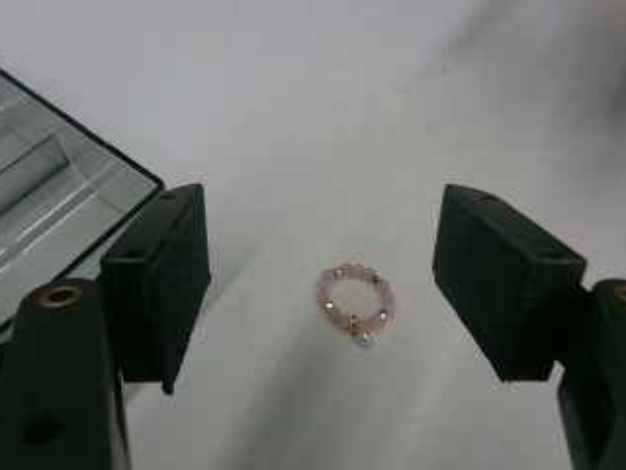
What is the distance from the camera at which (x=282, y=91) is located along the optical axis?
21.3cm

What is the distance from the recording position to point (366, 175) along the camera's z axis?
0.19 metres

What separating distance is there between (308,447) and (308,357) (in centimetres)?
2.8

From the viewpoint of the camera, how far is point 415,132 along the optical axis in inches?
8.15

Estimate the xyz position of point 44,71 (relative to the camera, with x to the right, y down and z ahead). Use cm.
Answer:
(-13.6, -8.3, 20.7)

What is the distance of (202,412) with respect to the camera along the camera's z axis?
135mm

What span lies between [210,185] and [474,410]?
132 mm

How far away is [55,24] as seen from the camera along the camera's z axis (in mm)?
225

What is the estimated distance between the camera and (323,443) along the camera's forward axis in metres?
0.13

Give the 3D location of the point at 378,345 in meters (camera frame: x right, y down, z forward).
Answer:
(0.023, 0.039, 0.152)

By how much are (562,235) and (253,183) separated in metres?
0.13

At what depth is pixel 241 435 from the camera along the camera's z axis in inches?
5.24

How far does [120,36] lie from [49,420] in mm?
230

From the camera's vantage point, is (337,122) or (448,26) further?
(448,26)

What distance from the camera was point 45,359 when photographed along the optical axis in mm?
58

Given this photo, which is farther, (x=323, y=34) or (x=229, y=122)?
(x=323, y=34)

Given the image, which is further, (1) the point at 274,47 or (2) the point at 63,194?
(1) the point at 274,47
